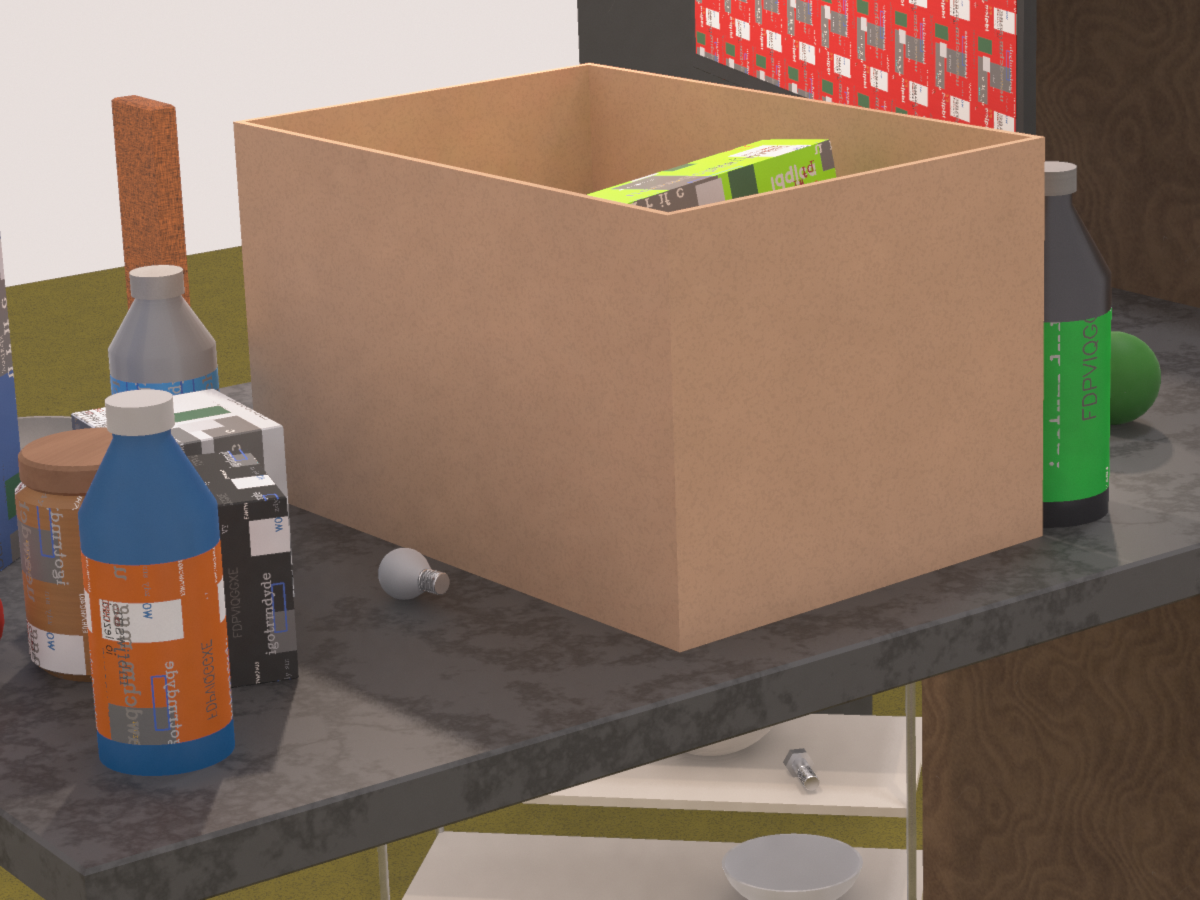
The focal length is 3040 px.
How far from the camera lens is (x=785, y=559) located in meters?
1.536

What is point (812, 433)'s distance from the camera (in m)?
1.531

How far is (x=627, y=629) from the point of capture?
153.2 cm

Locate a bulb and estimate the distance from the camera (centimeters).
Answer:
[410, 575], 157.7 centimeters

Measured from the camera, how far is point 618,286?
1.481 meters

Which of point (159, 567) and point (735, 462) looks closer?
point (159, 567)

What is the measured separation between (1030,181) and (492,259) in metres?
0.287

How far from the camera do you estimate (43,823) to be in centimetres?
132.4

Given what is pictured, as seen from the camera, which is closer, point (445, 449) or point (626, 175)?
point (445, 449)

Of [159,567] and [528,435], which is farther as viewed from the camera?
[528,435]

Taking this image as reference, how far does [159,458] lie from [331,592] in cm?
27.5

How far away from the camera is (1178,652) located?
2218 millimetres

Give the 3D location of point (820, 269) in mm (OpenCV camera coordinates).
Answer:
(109, -90, 1512)

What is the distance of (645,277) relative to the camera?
1463mm

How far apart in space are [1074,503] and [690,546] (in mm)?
279

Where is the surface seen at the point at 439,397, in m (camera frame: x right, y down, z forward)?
(-0.085, -0.028, 1.621)

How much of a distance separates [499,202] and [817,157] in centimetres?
19.5

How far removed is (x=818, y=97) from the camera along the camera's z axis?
2057 millimetres
